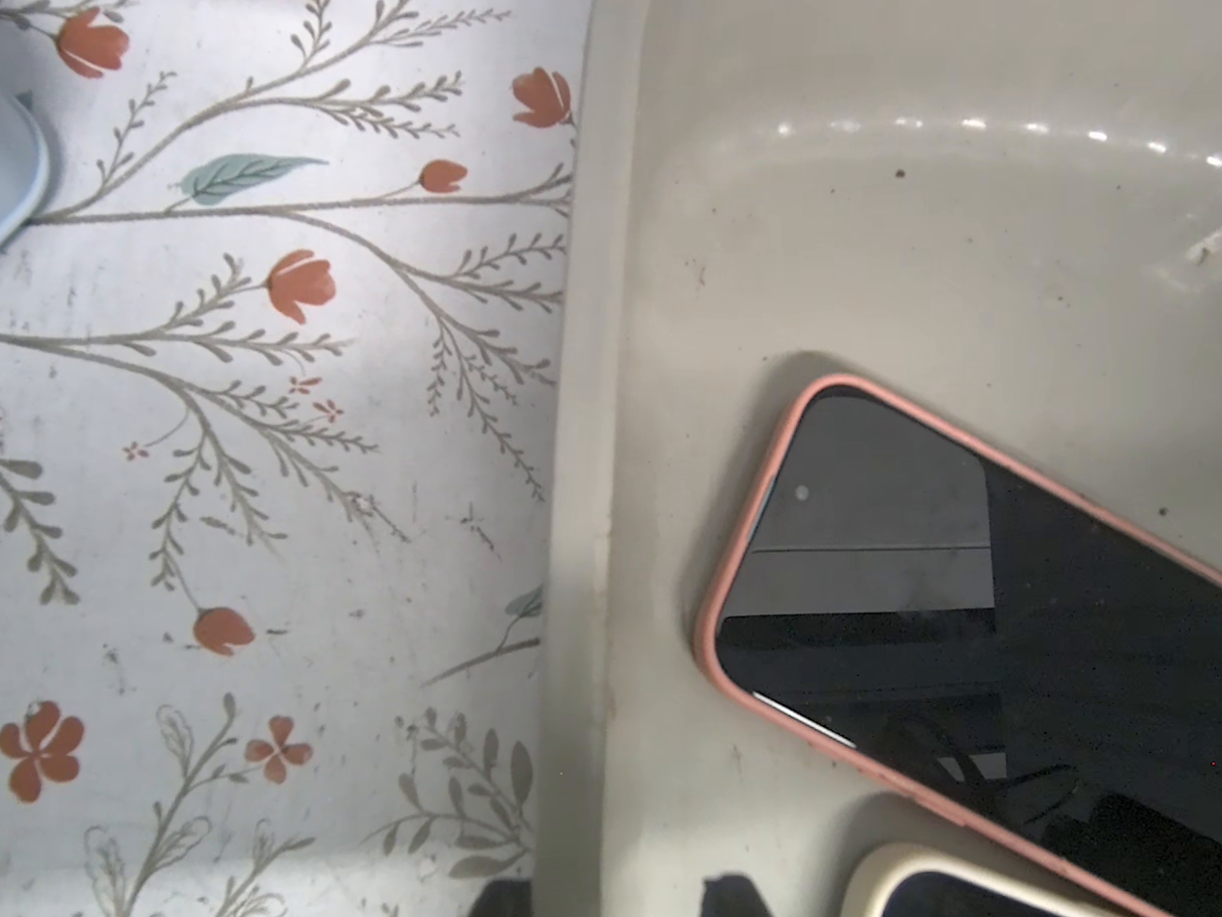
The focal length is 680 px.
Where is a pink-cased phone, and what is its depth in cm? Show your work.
Position in the image: (1023, 658)
Edge pixels: (968, 824), (1130, 529)
Size in the image = sqrt((1130 - 968)^2 + (824 - 529)^2) = 337 px
True size: about 6.8 cm
Distance from the camera = focal length * true size / size in the image = 680 * 6.8 / 337 = 13.7 cm
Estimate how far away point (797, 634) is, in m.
0.139
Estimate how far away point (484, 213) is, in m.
0.164
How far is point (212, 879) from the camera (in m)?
0.136
